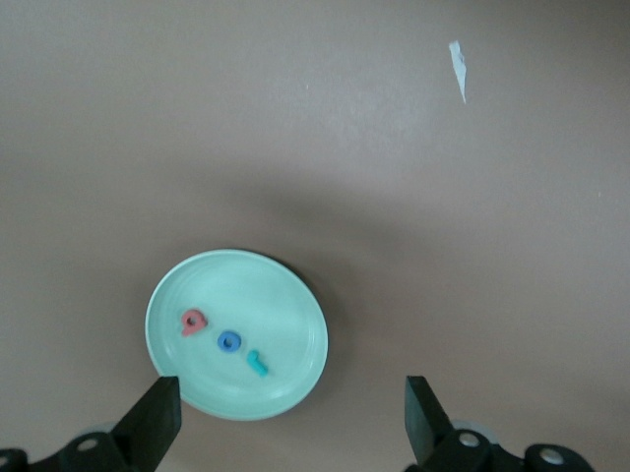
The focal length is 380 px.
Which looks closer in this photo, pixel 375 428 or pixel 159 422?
pixel 159 422

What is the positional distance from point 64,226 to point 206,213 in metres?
0.165

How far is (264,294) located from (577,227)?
0.328 metres

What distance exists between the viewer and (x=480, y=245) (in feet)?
1.282

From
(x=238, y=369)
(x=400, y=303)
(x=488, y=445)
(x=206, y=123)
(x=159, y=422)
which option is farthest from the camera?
(x=238, y=369)

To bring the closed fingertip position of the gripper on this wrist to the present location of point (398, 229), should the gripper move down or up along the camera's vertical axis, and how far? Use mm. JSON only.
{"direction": "up", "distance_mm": 73}

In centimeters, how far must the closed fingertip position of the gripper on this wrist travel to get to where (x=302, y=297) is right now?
24.4

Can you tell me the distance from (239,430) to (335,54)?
0.438 metres

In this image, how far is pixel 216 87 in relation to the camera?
375mm

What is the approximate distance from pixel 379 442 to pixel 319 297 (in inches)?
7.73

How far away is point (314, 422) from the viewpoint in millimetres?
454

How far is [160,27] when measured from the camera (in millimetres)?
366

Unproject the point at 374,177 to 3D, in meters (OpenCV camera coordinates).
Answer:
(0.057, -0.063, 0.384)

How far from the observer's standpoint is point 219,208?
403 millimetres

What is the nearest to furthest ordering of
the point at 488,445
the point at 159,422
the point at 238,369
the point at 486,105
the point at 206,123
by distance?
the point at 488,445, the point at 159,422, the point at 486,105, the point at 206,123, the point at 238,369

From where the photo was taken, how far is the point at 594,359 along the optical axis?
0.410 metres

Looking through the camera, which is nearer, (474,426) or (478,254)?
(478,254)

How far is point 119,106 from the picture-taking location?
0.387 metres

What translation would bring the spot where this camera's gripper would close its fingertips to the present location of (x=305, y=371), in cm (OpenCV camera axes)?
(-0.3, 8.3, 25.8)

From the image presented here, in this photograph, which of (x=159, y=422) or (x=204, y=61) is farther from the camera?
(x=204, y=61)

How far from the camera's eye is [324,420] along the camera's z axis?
1.485ft

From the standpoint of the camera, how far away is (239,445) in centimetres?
47.1

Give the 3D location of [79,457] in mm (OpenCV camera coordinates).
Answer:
(-62, 56, 98)

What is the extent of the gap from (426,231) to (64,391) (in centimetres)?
47.9

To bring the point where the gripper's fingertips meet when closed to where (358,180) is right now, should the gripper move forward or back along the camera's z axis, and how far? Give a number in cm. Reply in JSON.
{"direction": "forward", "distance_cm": 22.1}

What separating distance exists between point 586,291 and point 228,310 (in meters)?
0.380

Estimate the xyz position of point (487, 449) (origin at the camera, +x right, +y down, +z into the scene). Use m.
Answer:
(0.045, 0.055, 0.100)
